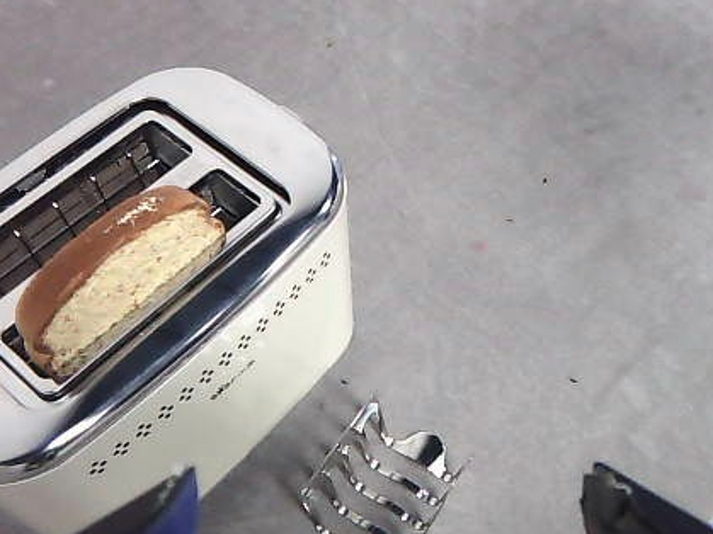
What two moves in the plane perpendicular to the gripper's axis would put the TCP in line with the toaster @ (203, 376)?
It's 9.6 cm left and 8.6 cm down in the gripper's frame.

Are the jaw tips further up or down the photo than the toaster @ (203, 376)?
In the photo, the jaw tips appear further down.

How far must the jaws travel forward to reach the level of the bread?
22.0 cm or so.

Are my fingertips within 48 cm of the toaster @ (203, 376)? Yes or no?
yes

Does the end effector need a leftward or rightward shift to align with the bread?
Left.

